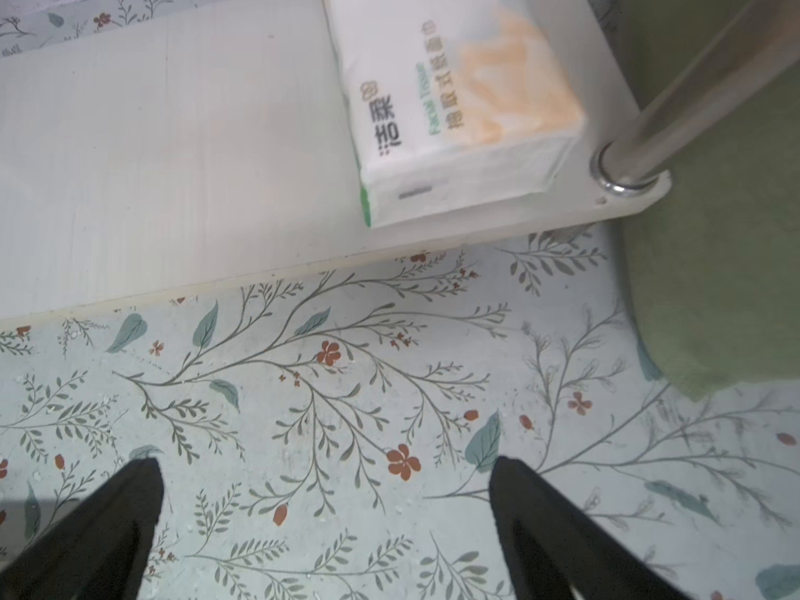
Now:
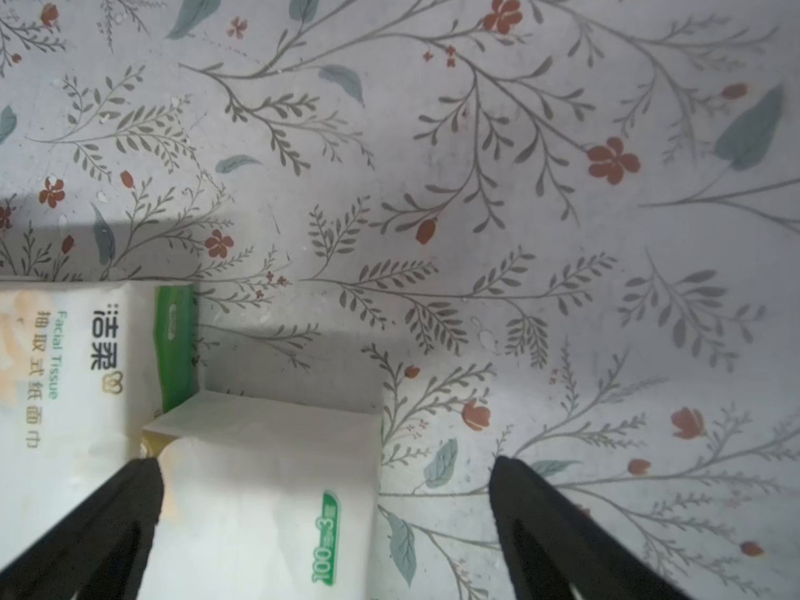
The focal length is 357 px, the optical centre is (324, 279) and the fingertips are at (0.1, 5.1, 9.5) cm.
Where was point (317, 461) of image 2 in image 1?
out of view
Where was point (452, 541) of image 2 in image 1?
out of view
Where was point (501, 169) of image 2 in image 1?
[331, 465]
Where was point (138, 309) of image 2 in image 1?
out of view
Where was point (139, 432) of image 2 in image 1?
out of view
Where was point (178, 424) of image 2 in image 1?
out of view
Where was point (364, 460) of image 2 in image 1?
out of view
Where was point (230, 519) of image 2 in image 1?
out of view
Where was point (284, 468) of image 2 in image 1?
out of view
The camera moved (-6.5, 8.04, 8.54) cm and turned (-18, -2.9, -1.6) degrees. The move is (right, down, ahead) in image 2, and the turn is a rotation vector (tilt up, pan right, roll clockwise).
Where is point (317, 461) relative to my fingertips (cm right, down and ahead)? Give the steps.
Same point in image 1: out of view, so can't triangulate
Depth by eye ≈ 12.0 cm
Right of the camera ≈ -0.3 cm
Down from the camera ≈ 5.7 cm
From the fingertips = (right, down, depth) − fingertips = (-0.3, 5.7, 12.0) − (0.1, 5.1, 9.5) = (-0.4, 0.6, 2.5) cm
Would closing now pinch that exact spot? no
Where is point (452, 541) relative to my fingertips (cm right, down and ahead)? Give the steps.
Same point in image 1: out of view, so can't triangulate
Depth by eye ≈ 16.3 cm
Right of the camera ≈ 5.9 cm
Down from the camera ≈ 11.2 cm
From the fingertips = (right, down, depth) − fingertips = (5.9, 11.2, 16.3) − (0.1, 5.1, 9.5) = (5.8, 6.1, 6.8) cm
Would closing now pinch that exact spot? no
